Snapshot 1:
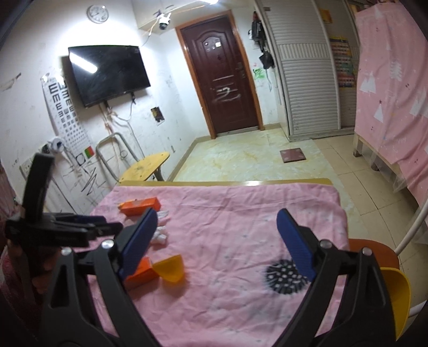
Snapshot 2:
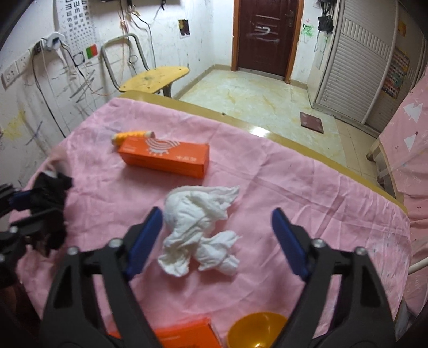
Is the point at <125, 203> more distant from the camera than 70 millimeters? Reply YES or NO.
YES
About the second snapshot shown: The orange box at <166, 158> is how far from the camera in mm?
It's about 140 millimeters away.
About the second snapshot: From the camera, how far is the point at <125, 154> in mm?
147 millimeters.
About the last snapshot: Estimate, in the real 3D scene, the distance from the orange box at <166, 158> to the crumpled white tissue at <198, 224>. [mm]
66 millimeters or so.
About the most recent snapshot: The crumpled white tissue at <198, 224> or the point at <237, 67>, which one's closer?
The crumpled white tissue at <198, 224> is in front.
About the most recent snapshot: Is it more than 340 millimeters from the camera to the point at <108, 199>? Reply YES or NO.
NO
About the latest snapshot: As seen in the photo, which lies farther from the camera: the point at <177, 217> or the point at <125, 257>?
It's the point at <177, 217>.
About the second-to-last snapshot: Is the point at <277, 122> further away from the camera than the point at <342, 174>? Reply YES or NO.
YES
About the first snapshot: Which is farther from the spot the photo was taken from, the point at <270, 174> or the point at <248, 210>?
The point at <270, 174>, it's more distant.
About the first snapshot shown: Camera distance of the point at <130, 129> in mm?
Maybe 1367 millimeters.
